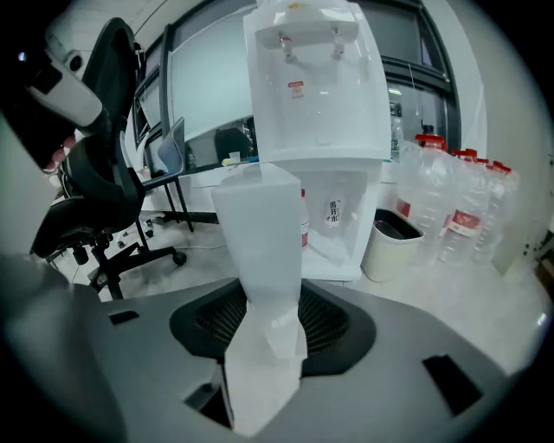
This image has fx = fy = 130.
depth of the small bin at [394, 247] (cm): 29.9
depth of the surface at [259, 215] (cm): 5.6
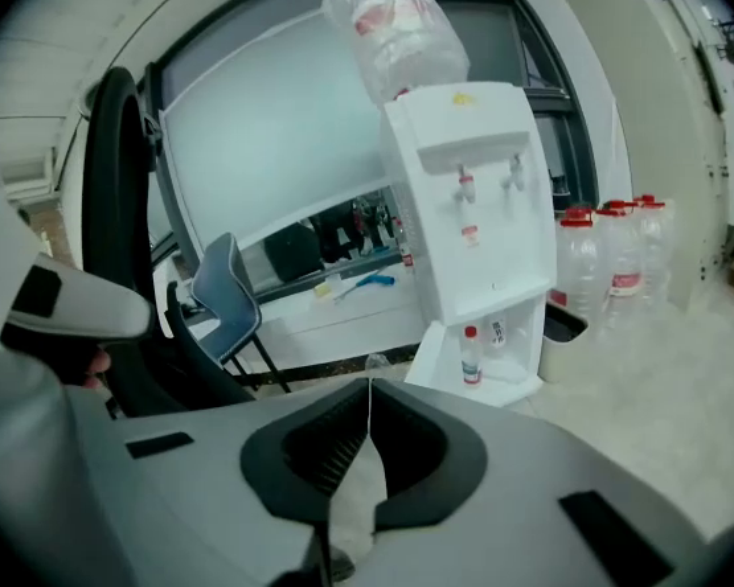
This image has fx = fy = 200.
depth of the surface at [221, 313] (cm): 86.8
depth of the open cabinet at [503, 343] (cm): 57.6
